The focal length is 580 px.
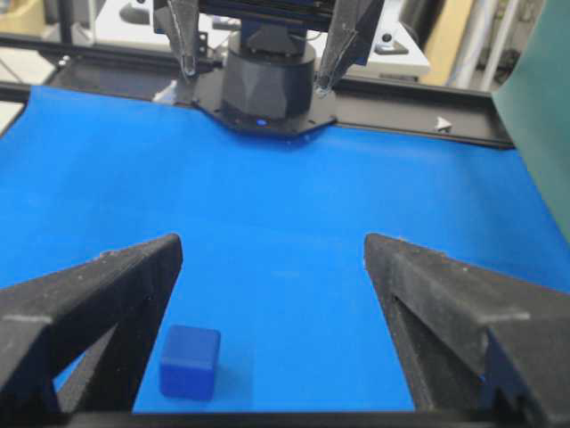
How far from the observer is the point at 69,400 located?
117 mm

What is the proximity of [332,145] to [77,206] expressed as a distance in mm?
333

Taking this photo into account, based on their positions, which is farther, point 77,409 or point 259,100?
point 259,100

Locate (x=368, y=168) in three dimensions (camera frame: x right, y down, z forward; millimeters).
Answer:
(110, -66, 729)

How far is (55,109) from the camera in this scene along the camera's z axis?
731 millimetres

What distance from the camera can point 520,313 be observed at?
0.093m

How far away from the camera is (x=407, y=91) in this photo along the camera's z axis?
2.951 ft

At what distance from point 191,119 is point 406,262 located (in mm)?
671

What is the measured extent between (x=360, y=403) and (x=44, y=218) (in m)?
0.347

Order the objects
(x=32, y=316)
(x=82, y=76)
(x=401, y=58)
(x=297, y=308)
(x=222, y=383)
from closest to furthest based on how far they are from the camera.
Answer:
(x=32, y=316) < (x=222, y=383) < (x=297, y=308) < (x=82, y=76) < (x=401, y=58)

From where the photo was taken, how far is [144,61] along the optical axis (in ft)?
2.909

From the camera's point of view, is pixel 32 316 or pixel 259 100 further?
pixel 259 100

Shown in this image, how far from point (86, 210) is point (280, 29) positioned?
0.342m

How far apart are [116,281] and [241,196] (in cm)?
54.1

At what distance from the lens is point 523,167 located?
78.9 cm

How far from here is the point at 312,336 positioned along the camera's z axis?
1.675ft

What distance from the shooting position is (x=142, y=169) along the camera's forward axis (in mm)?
662

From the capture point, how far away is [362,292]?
563 mm

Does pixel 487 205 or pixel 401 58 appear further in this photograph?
pixel 401 58

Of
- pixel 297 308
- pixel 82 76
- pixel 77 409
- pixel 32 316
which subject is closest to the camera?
pixel 32 316

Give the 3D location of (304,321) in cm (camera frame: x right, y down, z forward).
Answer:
(2.1, 9.1, 52.3)

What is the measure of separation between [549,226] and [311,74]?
1.167ft

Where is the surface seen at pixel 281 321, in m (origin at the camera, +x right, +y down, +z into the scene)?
(0.000, 0.090, 0.519)
